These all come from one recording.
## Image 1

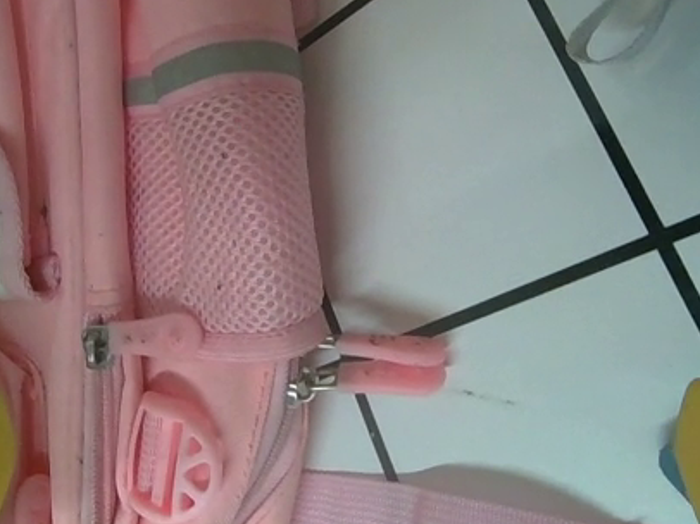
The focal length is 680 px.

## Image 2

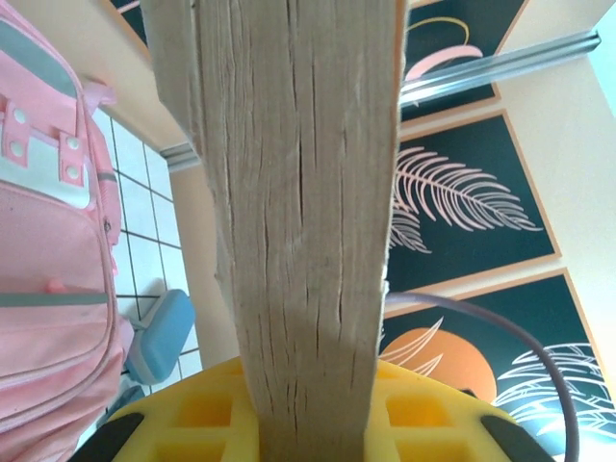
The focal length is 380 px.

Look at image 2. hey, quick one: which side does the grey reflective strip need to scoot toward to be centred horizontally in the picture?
right
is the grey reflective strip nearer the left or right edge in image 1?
left
